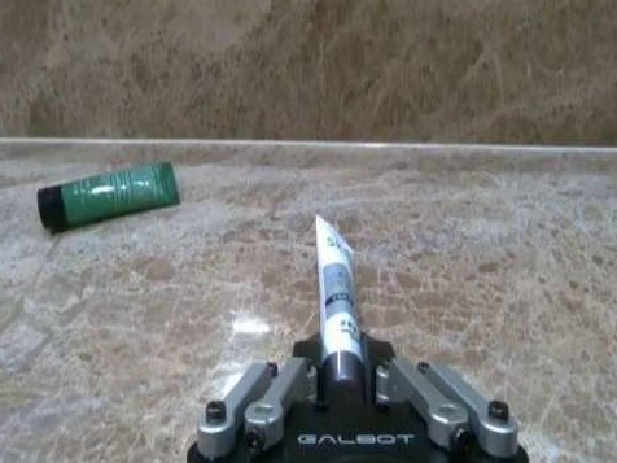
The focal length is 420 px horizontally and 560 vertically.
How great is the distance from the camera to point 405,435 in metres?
0.12

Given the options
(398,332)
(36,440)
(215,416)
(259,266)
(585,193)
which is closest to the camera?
(215,416)

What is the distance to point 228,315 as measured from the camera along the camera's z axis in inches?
10.03

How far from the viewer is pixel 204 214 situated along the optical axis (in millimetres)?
344

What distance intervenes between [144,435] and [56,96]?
37.1 cm

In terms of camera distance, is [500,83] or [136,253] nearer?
[136,253]

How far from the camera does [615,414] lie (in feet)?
0.64

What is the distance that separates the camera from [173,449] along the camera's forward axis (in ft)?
0.64

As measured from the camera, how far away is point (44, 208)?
0.32 m

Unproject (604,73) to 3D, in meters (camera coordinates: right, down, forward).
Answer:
(0.271, -0.109, 0.373)

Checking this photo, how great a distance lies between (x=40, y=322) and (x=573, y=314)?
0.32m

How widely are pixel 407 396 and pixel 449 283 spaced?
0.13 m

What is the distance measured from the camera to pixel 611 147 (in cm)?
39.3

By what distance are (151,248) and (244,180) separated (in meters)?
0.10

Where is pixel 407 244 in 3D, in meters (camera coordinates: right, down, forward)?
(0.071, 0.007, 0.300)

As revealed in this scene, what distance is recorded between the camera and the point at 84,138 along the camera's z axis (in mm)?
471

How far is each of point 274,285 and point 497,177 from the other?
218 millimetres

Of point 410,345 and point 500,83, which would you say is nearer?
point 410,345

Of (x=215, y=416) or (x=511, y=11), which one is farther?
(x=511, y=11)

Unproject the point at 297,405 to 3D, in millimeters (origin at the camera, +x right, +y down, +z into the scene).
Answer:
(-3, 43, 139)

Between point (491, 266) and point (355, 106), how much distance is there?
19.4 centimetres

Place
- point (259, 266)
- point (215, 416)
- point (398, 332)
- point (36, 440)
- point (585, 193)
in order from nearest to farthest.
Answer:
point (215, 416)
point (36, 440)
point (398, 332)
point (259, 266)
point (585, 193)

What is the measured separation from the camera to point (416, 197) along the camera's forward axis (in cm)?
34.6
